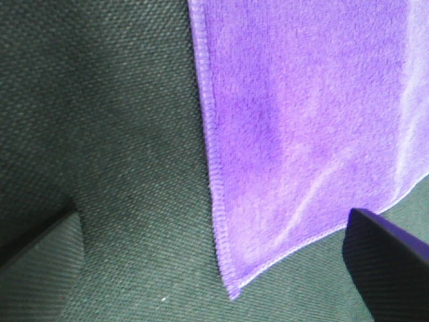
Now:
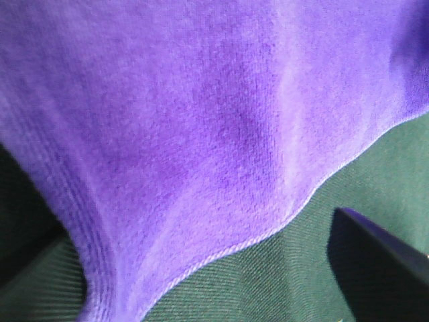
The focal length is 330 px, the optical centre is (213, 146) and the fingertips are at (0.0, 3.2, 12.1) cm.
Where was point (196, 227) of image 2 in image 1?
[330, 199]
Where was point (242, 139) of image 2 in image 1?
[372, 134]
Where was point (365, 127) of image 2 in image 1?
out of view
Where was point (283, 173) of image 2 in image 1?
[396, 163]
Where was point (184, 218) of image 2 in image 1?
[321, 190]
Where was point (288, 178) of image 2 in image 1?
[398, 169]
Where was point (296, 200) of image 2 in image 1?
[401, 189]
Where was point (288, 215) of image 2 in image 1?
[394, 199]
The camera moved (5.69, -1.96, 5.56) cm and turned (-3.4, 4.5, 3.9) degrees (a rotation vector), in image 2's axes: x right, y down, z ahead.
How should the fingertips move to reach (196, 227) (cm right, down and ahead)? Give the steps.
Match in image 1: (330, 199)
Lens distortion: small
Without the rotation = (330, 199) rotated by (3.4, -4.5, -3.9) degrees = (303, 171)
Shift in x = 303 - 196 = 107 px
Pixels from centre = 303 - 213 = 90 px
Depth = (focal length * move right - pixels from centre * move ahead) / shift = (330 * 5.69 - 90 * 5.56) / 107 = (1877.7 - 500.4) / 107 = 1377.3 / 107 = 12.9 cm
Right of the camera = (x - centre x) * depth / focal length = (196 - 213) * 12.9 / 330 = -0.7 cm
Down from the camera = (y - centre y) * depth / focal length = (227 - 146) * 12.9 / 330 = 3.2 cm
Offset = (right, down, depth) - fingertips = (-0.7, 3.2, 12.9) - (0.0, 3.2, 12.1) = (-0.7, 0.0, 0.8) cm
Is that point where the fingertips would close? maybe
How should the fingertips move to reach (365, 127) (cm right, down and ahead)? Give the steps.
Match in image 1: out of view, so can't triangulate
Depth by eye: about 19.8 cm
Right of the camera = (x - centre x) * depth / focal length = (365 - 213) * 19.8 / 330 = 9.1 cm
Down from the camera = (y - centre y) * depth / focal length = (127 - 146) * 19.8 / 330 = -1.1 cm
Offset = (right, down, depth) - fingertips = (9.1, -1.1, 19.8) - (0.0, 3.2, 12.1) = (9.1, -4.3, 7.7) cm
Is that point where the fingertips would close? no
